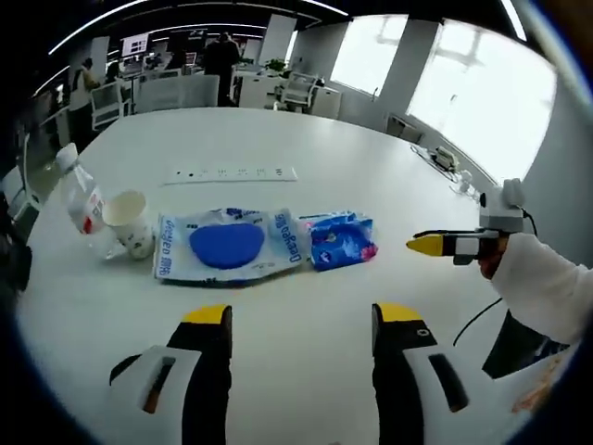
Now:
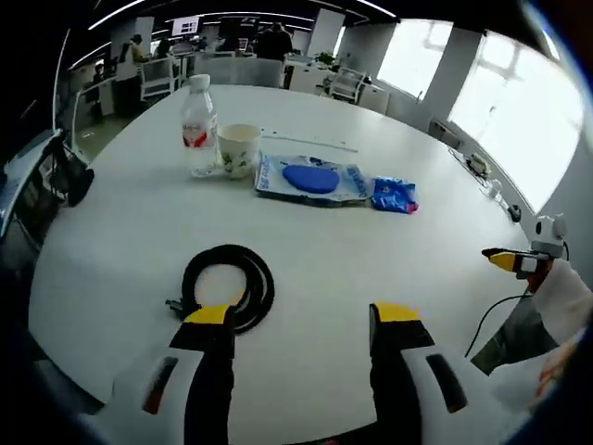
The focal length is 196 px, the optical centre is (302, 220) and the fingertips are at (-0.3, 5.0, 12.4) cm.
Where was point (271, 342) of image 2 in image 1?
out of view
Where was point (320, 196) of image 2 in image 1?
[235, 272]
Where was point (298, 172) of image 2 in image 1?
[209, 239]
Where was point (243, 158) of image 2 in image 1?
[134, 240]
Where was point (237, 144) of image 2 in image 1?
[120, 228]
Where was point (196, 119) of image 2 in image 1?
[78, 201]
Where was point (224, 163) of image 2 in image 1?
[122, 244]
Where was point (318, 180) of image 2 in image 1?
[234, 246]
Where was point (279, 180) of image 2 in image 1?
[185, 255]
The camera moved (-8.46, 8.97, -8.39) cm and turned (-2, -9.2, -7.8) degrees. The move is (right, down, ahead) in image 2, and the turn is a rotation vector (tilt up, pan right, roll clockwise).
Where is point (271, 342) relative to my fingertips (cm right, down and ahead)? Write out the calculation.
Same point in image 1: out of view, so can't triangulate
Depth ≈ 17.8 cm
Right of the camera ≈ -3.2 cm
Down from the camera ≈ 13.0 cm
From the fingertips = (right, down, depth) − fingertips = (-3.2, 13.0, 17.8) − (-0.3, 5.0, 12.4) = (-2.9, 8.0, 5.4) cm
Between the fingers? no
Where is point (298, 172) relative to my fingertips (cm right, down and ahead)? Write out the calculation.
Same point in image 1: (209, 239)
Lens distortion: too large to triangulate
Depth ≈ 35.5 cm
Right of the camera ≈ -0.6 cm
Down from the camera ≈ -8.8 cm
From the fingertips = (right, down, depth) − fingertips = (-0.6, -8.8, 35.5) − (-0.3, 5.0, 12.4) = (-0.3, -13.8, 23.1) cm
Between the fingers? no
